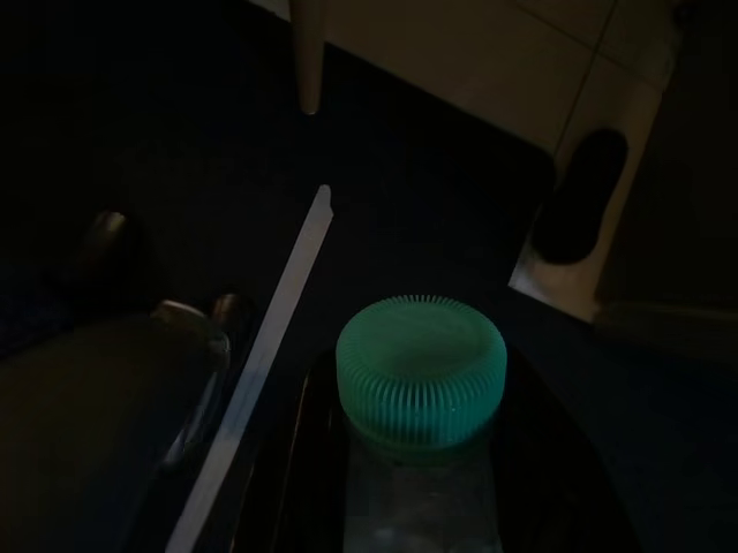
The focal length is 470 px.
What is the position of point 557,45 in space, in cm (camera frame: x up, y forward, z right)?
(31.6, 64.6, 26.4)

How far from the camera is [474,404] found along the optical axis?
68 mm

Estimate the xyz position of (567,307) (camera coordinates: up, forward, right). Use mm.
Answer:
(-50, 666, 286)

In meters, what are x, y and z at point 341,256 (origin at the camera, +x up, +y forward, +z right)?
(0.021, 0.626, -0.035)

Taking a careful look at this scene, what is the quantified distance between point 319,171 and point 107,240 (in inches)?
10.91

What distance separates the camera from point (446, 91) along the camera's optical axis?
0.634 meters

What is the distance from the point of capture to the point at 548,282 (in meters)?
0.660

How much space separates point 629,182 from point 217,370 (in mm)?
586

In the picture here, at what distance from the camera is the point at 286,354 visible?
613 millimetres

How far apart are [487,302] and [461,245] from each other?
0.280 feet

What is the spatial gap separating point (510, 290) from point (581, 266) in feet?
0.368

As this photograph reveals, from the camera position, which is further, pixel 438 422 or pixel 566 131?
pixel 566 131

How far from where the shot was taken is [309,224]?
62.0 cm

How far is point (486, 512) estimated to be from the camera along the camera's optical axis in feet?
0.244

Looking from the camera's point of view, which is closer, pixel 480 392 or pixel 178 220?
pixel 480 392

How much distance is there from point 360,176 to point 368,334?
1.852 ft

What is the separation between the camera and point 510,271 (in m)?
0.650

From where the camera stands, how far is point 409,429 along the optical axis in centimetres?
6.7

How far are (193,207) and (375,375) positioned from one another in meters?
0.584

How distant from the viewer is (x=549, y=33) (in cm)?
64.4

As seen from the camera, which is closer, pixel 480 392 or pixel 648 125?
pixel 480 392
